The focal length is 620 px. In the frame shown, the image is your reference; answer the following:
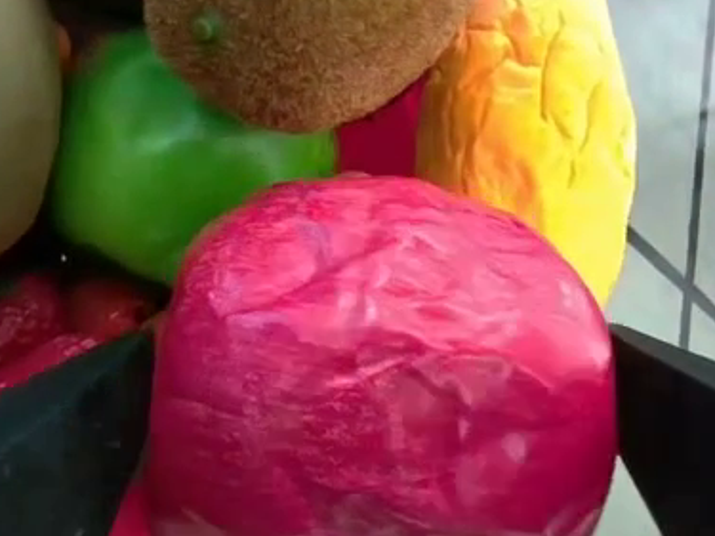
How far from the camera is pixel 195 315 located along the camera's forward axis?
0.279 ft

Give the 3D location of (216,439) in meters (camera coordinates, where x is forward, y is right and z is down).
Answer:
(0.081, -0.019, 0.022)

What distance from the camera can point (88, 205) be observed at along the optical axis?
0.137m

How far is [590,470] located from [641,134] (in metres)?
2.729

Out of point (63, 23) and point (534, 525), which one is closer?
point (534, 525)

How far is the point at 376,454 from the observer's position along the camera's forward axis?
0.080m

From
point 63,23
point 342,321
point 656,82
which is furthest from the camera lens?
point 656,82

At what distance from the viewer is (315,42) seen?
0.339 feet

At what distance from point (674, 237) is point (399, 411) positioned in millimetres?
2756

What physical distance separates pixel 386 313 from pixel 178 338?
0.029 meters

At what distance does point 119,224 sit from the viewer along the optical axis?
137 mm

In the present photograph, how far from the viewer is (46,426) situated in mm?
72

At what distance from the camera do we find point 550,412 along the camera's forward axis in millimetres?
85

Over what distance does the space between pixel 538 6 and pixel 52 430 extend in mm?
132

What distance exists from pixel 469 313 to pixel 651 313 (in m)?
2.498

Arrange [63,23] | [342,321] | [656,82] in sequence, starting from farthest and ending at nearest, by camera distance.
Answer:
[656,82] > [63,23] > [342,321]

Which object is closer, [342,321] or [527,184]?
[342,321]

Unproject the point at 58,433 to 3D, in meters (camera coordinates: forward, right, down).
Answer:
(0.075, -0.037, 0.020)

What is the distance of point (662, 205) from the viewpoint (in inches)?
99.23

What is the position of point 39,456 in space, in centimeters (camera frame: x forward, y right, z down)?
(7.1, -3.7, 2.2)

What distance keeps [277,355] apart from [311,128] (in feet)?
0.179

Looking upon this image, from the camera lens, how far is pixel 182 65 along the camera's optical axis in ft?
0.365

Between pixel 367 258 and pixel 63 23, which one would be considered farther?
pixel 63 23
